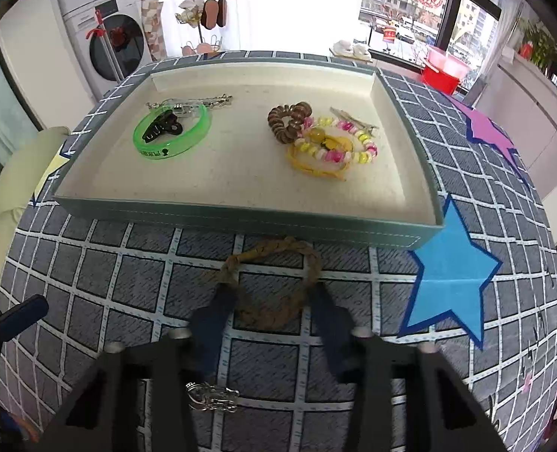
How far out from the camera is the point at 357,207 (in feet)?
0.501

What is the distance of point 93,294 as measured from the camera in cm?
11.8

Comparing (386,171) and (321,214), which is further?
(386,171)

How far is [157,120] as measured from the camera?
0.575 feet

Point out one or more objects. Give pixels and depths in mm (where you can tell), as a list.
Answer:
- silver clasp (212,395): 94 mm
- blue paper star (451,272): 132 mm
- braided brown bracelet (276,280)

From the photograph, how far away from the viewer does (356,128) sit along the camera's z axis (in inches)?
7.30

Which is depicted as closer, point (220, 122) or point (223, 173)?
point (223, 173)

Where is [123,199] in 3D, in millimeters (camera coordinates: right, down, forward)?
(-92, -16, 114)

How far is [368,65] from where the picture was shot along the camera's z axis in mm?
290

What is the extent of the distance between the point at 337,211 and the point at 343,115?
0.116 metres

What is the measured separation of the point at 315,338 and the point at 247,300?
0.044 m

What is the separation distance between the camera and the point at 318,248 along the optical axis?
0.140 metres

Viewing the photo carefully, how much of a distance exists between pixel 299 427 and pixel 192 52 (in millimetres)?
1865

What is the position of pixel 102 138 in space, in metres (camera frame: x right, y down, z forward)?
(-0.178, -0.092, 0.171)

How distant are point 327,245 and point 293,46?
1.791m

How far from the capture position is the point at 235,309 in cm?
12.1

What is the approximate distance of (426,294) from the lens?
0.411 ft

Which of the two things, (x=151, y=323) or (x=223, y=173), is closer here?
(x=151, y=323)
